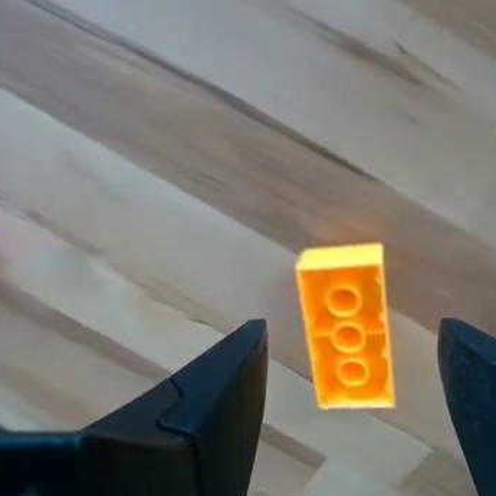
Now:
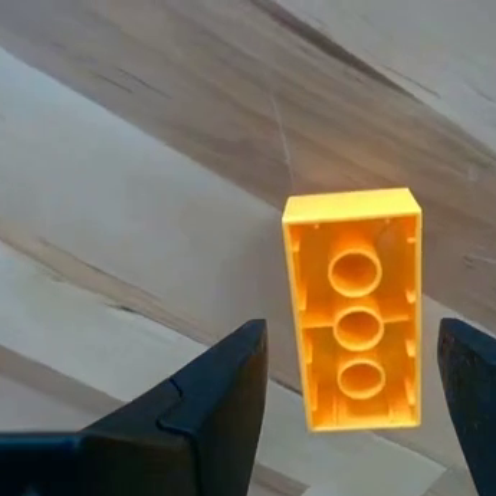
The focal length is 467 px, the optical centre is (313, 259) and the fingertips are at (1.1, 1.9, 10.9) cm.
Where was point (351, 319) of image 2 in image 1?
[343, 331]
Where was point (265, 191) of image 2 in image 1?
[288, 243]
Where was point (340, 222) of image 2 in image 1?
[332, 269]
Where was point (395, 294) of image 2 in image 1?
[372, 315]
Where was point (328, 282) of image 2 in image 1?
[327, 307]
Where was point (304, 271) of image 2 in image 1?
[310, 299]
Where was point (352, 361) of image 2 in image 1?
[346, 360]
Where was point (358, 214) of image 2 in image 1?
[344, 265]
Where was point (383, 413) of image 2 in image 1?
[369, 397]
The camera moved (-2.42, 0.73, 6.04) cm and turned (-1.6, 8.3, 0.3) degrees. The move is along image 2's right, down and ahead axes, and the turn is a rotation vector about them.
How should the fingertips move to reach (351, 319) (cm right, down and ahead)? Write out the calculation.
Match in image 1: (343, 331)
Lens distortion: small
Corrected for the turn = (343, 331) rotated by (1.6, -8.3, -0.3) degrees = (276, 318)
Disparity in x = 276 - 351 = -75 px
Pixels from centre = 276 - 313 = -37 px
Depth = (focal length * move right - pixels from centre * move ahead) / disparity = (467 * (-2.42) - (-37) * 6.04) / (-75) = (-1130.14 - (-223.48)) / (-75) = -906.66 / (-75) = 12.1 cm
Right of the camera = (x - centre x) * depth / focal length = (351 - 313) * 12.1 / 467 = 1.0 cm
Down from the camera = (y - centre y) * depth / focal length = (319 - 259) * 12.1 / 467 = 1.6 cm
Offset = (right, down, depth) - fingertips = (1.0, 1.6, 12.1) - (1.1, 1.9, 10.9) = (-0.1, -0.3, 1.2) cm
Between the fingers? maybe
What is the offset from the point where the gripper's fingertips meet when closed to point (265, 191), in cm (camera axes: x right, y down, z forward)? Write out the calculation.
Match in image 1: (288, 243)
Lens distortion: small
Corrected for the turn = (288, 243) rotated by (1.6, -8.3, -0.3) degrees = (219, 230)
Disparity in x = 219 - 265 = -46 px
Pixels from centre = 219 - 313 = -94 px
Depth = (focal length * move right - pixels from centre * move ahead) / disparity = (467 * (-2.42) - (-94) * 6.04) / (-46) = (-1130.14 - (-567.76)) / (-46) = -562.38 / (-46) = 12.2 cm
Right of the camera = (x - centre x) * depth / focal length = (265 - 313) * 12.2 / 467 = -1.3 cm
Down from the camera = (y - centre y) * depth / focal length = (191 - 259) * 12.2 / 467 = -1.8 cm
Offset = (right, down, depth) - fingertips = (-1.3, -1.8, 12.2) - (1.1, 1.9, 10.9) = (-2.4, -3.7, 1.3) cm
Between the fingers? no
